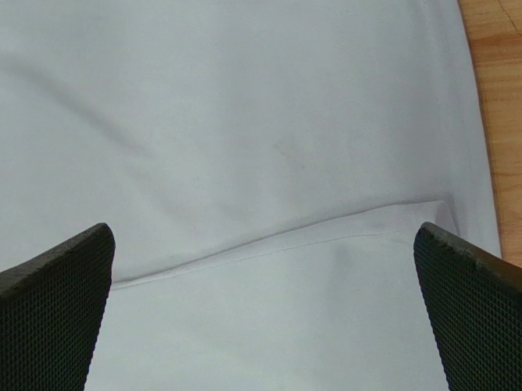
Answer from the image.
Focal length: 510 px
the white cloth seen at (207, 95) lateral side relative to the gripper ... Left.
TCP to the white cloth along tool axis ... 6 inches.
